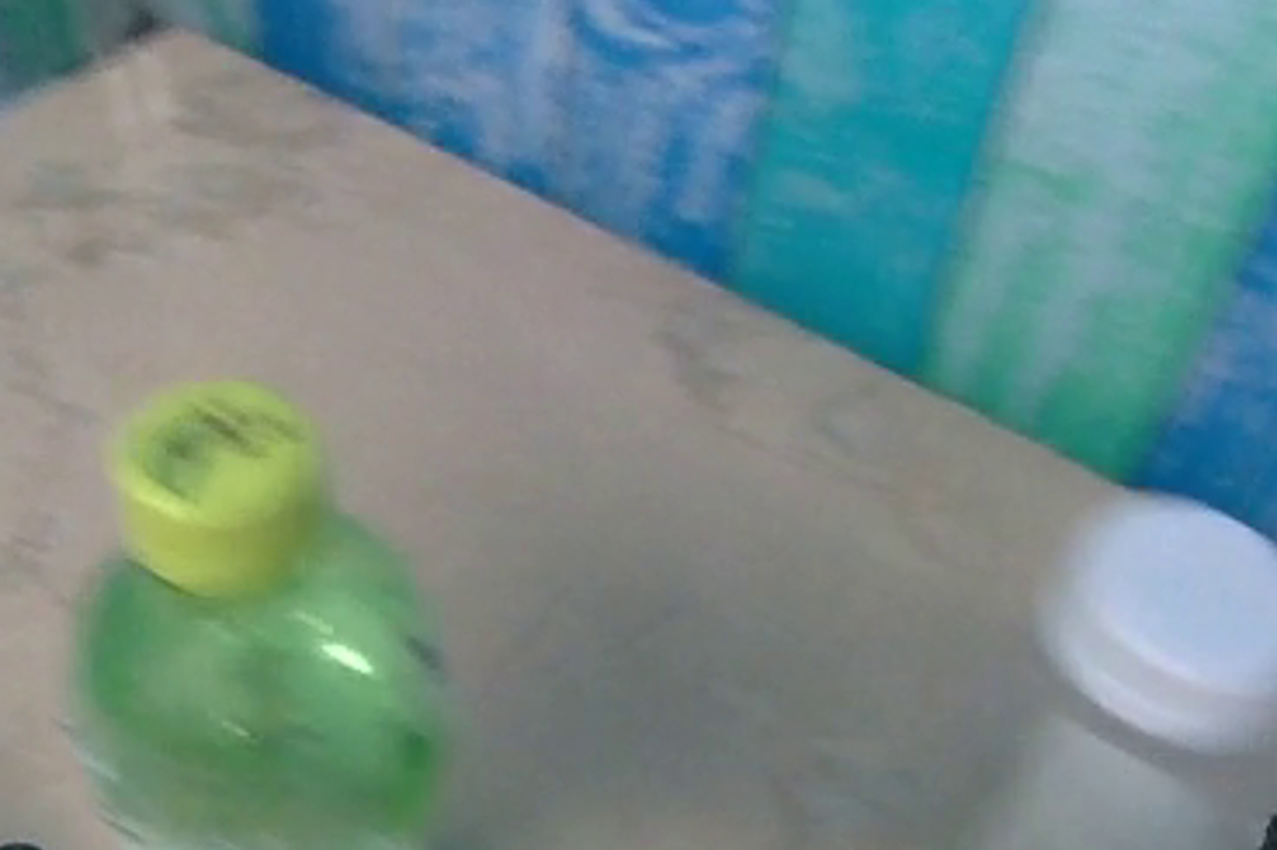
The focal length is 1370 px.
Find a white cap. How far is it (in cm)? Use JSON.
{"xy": [1191, 619], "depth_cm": 22.2}
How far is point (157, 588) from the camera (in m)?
0.213
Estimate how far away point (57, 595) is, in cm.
44.5
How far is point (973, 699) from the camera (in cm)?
44.9
